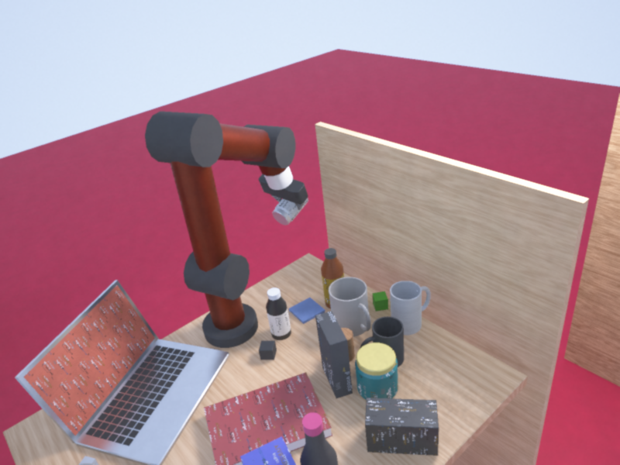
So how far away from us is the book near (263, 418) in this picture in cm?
102.9 cm or so.
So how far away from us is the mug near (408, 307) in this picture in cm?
117.3 cm or so.
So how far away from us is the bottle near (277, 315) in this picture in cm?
121.0 cm or so.
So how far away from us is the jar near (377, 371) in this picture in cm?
101.1 cm or so.
